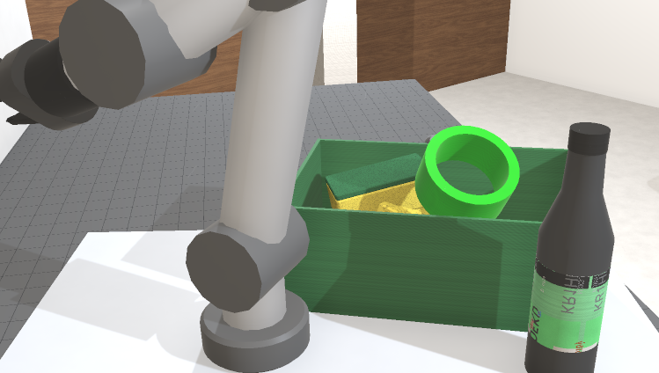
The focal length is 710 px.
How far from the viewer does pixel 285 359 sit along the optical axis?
65.2 cm

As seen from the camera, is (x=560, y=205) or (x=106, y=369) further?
(x=106, y=369)

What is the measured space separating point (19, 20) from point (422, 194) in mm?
981

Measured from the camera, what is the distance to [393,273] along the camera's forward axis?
2.302 feet

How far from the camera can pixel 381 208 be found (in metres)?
0.757

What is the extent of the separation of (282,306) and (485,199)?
0.733ft

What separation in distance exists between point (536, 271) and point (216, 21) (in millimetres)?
335

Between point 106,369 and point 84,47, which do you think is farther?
point 106,369

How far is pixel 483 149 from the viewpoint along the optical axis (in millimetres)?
752

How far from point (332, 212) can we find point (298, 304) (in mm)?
96

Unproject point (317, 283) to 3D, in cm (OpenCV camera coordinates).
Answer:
(-1.3, 10.0, 72.4)

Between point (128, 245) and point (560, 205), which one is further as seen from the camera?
point (128, 245)

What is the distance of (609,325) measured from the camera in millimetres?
706

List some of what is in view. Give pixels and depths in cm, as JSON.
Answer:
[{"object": "bottle", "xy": [572, 268], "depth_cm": 57.2}, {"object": "sponge", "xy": [376, 185], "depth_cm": 76.1}]

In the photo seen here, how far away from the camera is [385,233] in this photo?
2.250ft

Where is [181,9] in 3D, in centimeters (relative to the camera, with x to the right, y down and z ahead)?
(-10.5, -12.5, 49.9)

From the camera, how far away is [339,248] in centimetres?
70.3

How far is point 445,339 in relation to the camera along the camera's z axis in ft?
2.269
